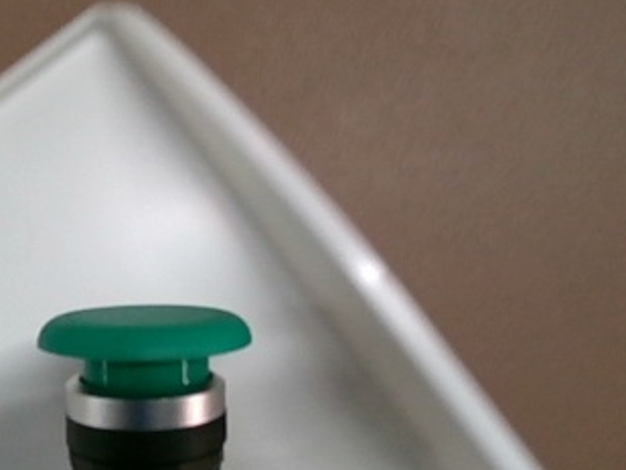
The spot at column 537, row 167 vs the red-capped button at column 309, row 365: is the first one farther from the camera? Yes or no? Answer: not in the image
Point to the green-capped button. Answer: column 144, row 406
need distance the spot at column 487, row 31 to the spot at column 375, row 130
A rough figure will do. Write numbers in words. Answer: five centimetres
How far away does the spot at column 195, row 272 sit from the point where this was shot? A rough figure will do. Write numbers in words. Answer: twenty-one centimetres
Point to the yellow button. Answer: not in frame
